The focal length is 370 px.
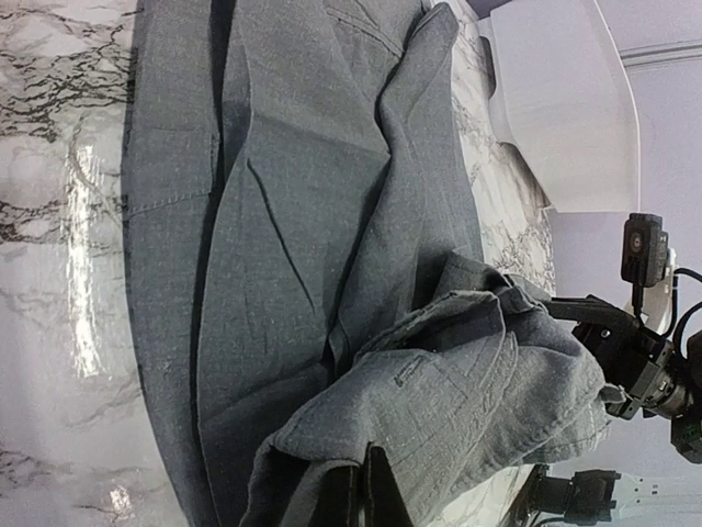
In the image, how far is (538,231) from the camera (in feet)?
1.737

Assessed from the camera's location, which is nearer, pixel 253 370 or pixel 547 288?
pixel 253 370

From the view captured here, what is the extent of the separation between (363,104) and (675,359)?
0.963 ft

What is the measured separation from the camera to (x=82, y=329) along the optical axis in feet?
0.303

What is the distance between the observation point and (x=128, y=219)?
0.107m

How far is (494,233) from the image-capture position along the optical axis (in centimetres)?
36.2

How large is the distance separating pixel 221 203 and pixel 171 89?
4.9 cm

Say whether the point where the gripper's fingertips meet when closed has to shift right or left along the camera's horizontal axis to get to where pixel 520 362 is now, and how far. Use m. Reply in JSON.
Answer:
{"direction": "right", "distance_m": 0.068}

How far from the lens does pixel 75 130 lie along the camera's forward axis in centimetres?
9.1

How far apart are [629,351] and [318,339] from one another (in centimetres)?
22.4

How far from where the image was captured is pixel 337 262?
17.2cm

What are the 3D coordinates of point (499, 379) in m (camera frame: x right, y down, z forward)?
(0.058, 0.044, 0.139)

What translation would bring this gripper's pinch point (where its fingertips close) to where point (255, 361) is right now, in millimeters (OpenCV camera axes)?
(-40, -19, 41)

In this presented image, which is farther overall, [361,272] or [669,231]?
[669,231]

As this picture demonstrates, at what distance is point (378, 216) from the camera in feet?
0.620

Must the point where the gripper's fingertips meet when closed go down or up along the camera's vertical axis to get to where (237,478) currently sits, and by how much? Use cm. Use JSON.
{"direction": "down", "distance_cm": 2.4}

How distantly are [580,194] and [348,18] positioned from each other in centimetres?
46.2

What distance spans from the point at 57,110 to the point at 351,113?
0.135 meters

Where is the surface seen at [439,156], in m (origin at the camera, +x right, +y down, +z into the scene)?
(0.058, -0.081, 0.250)

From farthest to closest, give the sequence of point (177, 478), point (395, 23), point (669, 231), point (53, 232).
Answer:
point (669, 231)
point (395, 23)
point (177, 478)
point (53, 232)

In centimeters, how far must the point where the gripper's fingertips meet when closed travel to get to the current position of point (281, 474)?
3.1

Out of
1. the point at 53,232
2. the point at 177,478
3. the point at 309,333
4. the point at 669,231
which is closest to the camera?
the point at 53,232

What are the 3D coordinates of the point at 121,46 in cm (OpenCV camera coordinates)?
(-8.8, -8.3, 10.0)

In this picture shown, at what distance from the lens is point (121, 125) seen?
0.103 meters

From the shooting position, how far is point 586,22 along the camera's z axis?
0.990ft

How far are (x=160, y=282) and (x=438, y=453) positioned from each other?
0.372ft

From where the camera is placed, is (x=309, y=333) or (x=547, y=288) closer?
(x=309, y=333)
